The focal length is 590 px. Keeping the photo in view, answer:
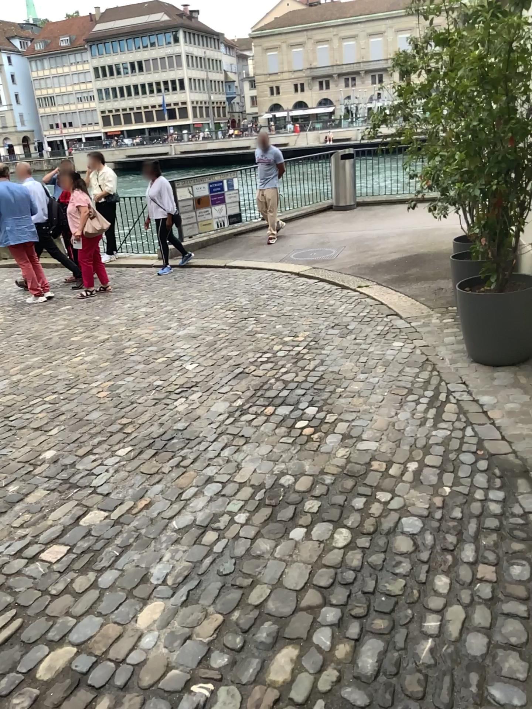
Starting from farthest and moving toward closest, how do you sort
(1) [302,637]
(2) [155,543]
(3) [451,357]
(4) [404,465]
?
(3) [451,357] > (4) [404,465] > (2) [155,543] > (1) [302,637]

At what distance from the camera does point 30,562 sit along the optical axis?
245cm

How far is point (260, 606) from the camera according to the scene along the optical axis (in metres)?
2.12

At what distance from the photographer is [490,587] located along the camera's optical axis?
2.13 meters

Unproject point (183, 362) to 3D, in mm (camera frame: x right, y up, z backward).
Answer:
(-647, -127, -4645)

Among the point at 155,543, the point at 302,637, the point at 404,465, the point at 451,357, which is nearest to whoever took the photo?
the point at 302,637

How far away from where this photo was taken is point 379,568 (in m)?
2.26

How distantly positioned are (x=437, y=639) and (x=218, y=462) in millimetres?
1479

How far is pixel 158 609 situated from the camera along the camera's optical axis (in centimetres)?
214

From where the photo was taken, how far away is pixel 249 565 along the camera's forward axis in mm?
2334

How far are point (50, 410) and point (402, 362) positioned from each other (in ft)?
8.15

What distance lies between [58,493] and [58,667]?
1.13 meters

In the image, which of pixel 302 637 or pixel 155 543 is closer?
pixel 302 637

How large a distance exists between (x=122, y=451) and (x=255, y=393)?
102 cm

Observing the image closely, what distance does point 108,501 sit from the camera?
2.84 meters

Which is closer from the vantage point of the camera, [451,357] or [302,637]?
[302,637]

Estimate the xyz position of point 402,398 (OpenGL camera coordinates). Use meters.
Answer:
(0.86, -0.33, -3.70)

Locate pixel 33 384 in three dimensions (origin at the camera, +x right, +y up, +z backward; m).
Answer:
(-1.76, -0.29, -4.47)

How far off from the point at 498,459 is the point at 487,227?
169cm

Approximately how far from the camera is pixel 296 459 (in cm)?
308

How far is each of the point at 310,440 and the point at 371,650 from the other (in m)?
1.45

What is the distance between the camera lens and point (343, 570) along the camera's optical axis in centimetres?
226
